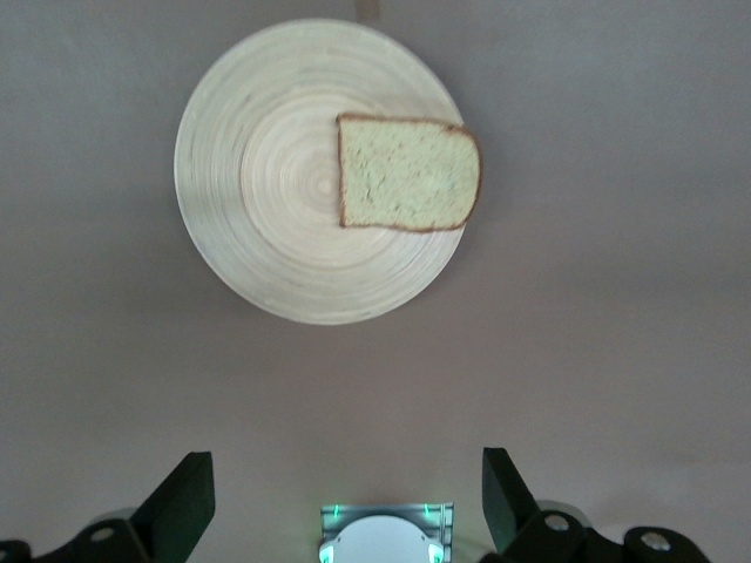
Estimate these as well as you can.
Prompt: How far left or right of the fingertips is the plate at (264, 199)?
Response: left by 11.5 cm

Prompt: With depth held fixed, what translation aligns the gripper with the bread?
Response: right by 4.0 cm, then up by 14.6 cm

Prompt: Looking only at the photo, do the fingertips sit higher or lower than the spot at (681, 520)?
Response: higher

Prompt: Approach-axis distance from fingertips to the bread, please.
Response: 29.9 cm

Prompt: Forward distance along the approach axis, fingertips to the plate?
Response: 34.1 cm

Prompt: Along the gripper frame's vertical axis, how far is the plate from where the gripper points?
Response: up by 12.7 cm

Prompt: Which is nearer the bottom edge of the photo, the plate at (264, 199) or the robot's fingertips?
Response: the robot's fingertips

